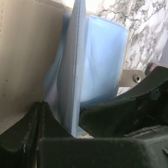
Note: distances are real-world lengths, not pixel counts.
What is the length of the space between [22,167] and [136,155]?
32 mm

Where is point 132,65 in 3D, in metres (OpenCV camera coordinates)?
(0.082, -0.033, 0.356)

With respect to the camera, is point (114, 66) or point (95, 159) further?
point (114, 66)

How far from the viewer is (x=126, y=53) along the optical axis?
299 millimetres

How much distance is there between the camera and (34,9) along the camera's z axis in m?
0.108

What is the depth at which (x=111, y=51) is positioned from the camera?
0.187 m

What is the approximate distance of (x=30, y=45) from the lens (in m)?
0.114

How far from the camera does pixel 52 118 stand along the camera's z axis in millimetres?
105

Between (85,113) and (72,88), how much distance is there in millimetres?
27

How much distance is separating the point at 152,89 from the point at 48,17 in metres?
0.116

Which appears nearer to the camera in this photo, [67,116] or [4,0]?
[4,0]

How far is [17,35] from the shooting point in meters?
0.103

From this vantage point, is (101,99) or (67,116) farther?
(101,99)

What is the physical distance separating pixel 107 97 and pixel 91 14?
82 mm

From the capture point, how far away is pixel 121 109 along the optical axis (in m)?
0.168

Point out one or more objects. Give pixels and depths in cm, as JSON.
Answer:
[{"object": "card holder", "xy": [19, 61], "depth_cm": 11.1}]

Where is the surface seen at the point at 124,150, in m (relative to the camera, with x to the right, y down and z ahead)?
(0.007, 0.011, 0.035)

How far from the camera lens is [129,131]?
0.185 metres
